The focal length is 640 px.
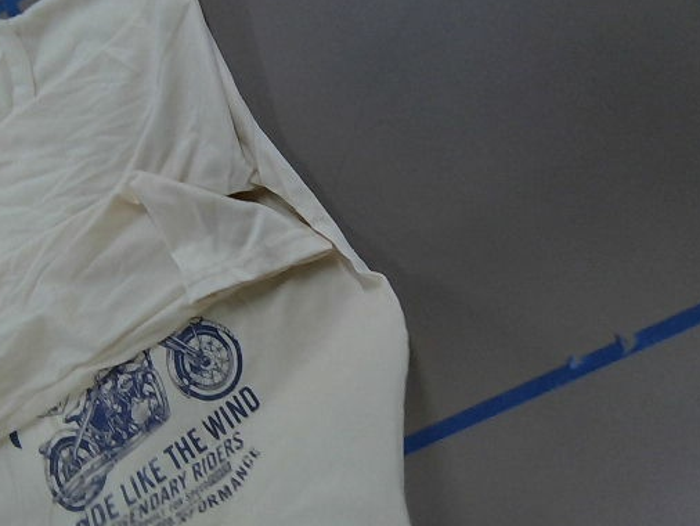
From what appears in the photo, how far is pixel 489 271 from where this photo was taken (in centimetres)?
37.9

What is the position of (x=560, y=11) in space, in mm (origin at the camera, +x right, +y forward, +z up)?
(123, 374, 147)

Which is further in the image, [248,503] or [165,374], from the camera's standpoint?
[165,374]

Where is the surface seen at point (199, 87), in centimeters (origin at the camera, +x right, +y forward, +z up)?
(-9.8, 42.1, 11.5)

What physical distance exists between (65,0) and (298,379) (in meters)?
0.305

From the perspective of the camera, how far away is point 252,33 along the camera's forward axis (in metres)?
0.421

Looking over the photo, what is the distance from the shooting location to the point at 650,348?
0.357m

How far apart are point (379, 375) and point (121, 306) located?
0.599ft

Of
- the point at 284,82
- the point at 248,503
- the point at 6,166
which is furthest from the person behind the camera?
the point at 6,166

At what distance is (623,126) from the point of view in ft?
1.195

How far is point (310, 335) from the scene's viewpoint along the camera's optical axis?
401mm

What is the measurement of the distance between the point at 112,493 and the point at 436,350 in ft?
0.767

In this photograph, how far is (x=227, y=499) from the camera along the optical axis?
0.396 metres

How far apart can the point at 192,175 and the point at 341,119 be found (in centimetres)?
10.4

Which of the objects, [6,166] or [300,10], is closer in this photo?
[300,10]

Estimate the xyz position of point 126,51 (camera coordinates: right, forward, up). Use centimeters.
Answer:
(-15.1, 43.5, 14.3)

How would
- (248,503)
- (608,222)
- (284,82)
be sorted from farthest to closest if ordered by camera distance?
(284,82) → (248,503) → (608,222)

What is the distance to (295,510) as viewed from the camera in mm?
370

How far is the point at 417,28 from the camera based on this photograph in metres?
0.394

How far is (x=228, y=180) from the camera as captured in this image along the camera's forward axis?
1.364 feet

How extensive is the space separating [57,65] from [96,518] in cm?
30.7

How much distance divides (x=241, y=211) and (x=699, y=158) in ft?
0.892
